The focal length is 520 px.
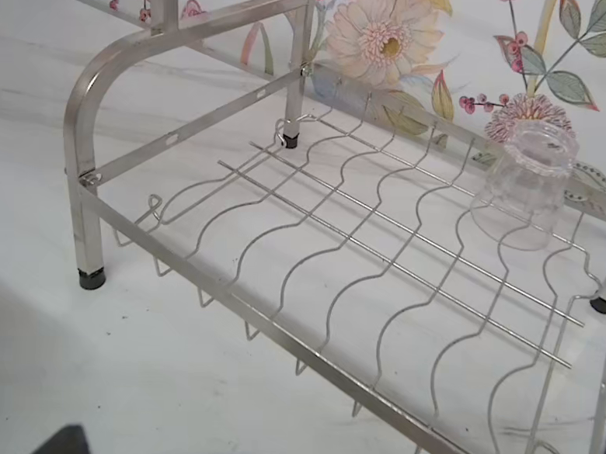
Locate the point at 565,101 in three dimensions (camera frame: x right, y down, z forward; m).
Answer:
(0.277, -0.125, 0.518)

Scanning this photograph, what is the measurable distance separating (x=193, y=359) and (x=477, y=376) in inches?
7.32

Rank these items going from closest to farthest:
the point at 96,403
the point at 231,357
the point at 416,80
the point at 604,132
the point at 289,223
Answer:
1. the point at 96,403
2. the point at 231,357
3. the point at 289,223
4. the point at 604,132
5. the point at 416,80

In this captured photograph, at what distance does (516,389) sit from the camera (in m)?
0.354

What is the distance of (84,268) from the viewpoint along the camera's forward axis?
1.186 ft

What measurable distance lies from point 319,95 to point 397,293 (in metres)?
0.327

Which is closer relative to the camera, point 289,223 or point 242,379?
point 242,379

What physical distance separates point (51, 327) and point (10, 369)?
0.031 meters

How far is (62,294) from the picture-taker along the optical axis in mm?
368

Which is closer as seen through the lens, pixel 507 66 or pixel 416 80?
pixel 507 66

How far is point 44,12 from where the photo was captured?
26.39 inches

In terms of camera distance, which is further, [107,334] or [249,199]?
[249,199]

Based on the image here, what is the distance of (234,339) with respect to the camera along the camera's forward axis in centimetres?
35.7

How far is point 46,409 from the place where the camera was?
0.313 metres

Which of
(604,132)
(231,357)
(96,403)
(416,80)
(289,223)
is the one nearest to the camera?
(96,403)

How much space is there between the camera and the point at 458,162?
0.542m

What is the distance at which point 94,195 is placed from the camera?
322 mm

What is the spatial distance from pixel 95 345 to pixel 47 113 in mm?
268

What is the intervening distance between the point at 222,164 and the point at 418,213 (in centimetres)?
18.5

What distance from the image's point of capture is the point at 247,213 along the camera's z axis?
0.446m

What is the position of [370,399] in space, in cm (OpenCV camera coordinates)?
(3.2, 7.3, 25.2)

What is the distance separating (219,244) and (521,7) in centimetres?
37.0

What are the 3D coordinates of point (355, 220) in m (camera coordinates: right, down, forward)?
(0.047, -0.009, 0.455)
